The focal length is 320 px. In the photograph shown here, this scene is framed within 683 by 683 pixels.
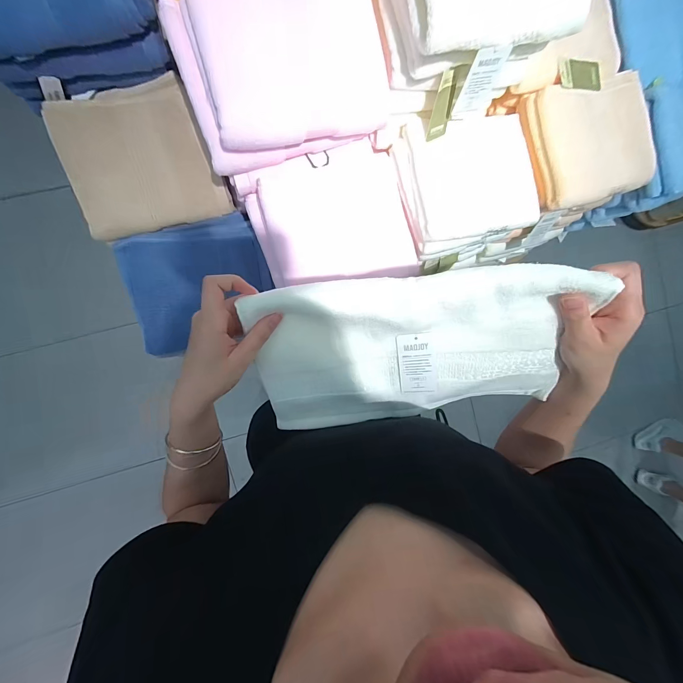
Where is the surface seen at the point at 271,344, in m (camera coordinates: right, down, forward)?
(-0.073, 0.003, 0.332)

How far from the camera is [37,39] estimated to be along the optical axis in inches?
13.94

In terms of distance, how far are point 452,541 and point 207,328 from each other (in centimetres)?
24.9

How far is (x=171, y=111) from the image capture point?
0.425 meters

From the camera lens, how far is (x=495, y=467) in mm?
275

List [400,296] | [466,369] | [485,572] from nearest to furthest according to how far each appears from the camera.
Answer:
[485,572] < [400,296] < [466,369]

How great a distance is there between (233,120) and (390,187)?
0.722 ft

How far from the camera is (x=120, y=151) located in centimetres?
42.9

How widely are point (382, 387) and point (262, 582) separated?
0.809ft

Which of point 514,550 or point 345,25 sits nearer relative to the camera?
point 514,550

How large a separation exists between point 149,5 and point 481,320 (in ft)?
1.613

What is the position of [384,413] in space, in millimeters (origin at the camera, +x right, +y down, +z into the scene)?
(53, 88, 391)

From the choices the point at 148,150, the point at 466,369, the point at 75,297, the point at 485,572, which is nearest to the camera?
the point at 485,572

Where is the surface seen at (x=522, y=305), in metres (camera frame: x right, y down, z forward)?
(0.163, -0.032, 0.286)

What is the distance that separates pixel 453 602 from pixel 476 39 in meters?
0.476

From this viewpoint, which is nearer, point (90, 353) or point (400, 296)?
point (400, 296)

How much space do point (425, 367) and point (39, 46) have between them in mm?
559

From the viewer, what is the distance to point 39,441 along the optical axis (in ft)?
5.749

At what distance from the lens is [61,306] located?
5.847 ft

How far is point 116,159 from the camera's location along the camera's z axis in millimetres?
430

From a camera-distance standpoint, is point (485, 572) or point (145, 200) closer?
point (485, 572)

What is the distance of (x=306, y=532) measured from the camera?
380mm

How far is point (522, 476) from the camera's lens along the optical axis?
27.2 cm
